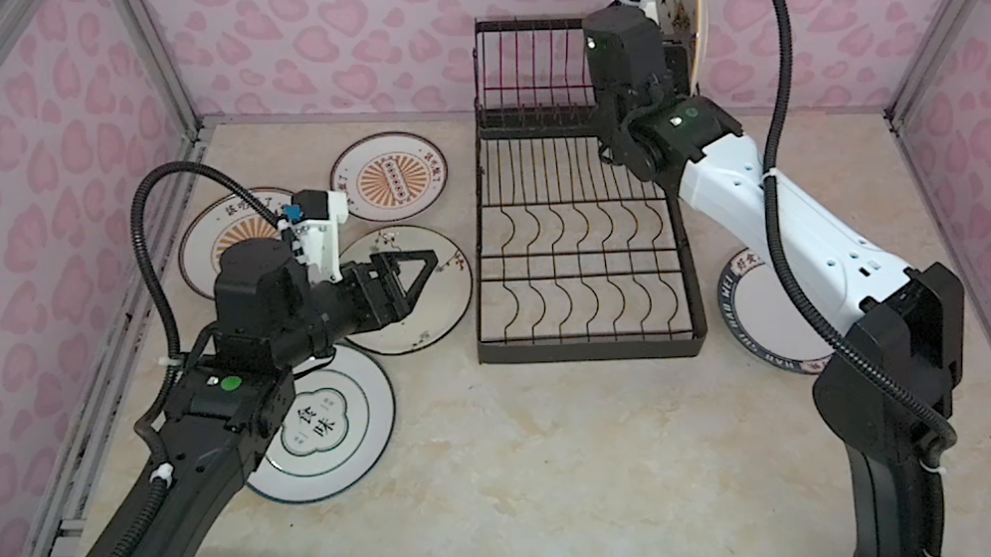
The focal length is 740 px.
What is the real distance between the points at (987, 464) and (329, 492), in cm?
75.7
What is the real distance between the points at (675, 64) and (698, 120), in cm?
14.0
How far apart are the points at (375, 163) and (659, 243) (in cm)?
45.2
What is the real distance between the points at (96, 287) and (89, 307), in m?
0.029
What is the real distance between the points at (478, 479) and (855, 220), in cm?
66.0
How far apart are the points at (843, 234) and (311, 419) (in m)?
0.649
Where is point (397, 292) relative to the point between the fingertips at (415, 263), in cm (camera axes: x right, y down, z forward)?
-0.6, 1.8, -8.9
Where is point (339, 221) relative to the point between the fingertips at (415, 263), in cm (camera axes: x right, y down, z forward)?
-6.6, -4.8, -6.4
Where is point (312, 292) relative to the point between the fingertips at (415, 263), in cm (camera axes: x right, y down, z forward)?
-8.3, 1.7, -9.7
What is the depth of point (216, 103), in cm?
125.1
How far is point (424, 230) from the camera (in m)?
1.073
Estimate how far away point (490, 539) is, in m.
0.822
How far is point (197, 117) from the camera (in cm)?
125.4
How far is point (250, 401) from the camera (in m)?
0.572
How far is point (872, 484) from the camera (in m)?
0.596
